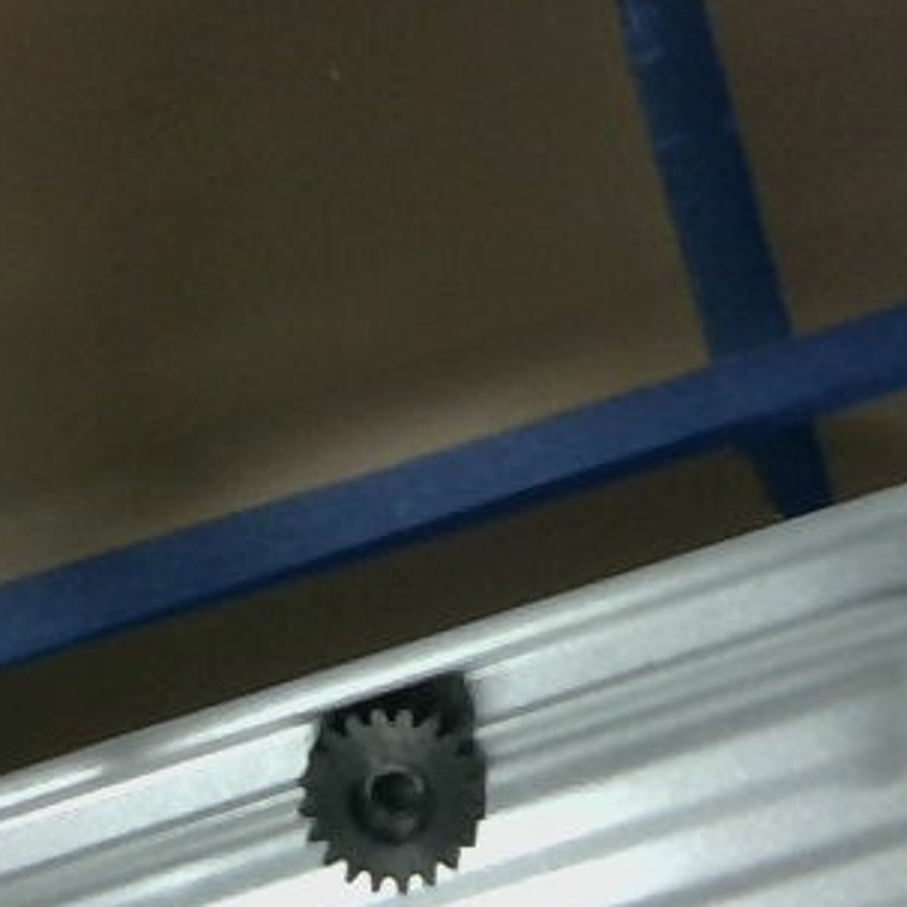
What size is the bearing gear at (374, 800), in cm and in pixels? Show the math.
Actual size ~ 2.0 cm
Edges: (303, 800), (483, 800)
Apparent size = 483 - 303 = 180 px
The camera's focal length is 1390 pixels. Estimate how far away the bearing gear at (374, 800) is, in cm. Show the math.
Depth = focal length * actual size / apparent size = 1390 * 2.0 / 180 = 15.4 cm
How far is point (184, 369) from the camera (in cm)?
16.7
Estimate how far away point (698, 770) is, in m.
0.170
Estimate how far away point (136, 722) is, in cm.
17.2
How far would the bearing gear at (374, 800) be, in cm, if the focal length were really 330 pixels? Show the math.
Depth = focal length * actual size / apparent size = 330 * 2.0 / 180 = 3.7 cm
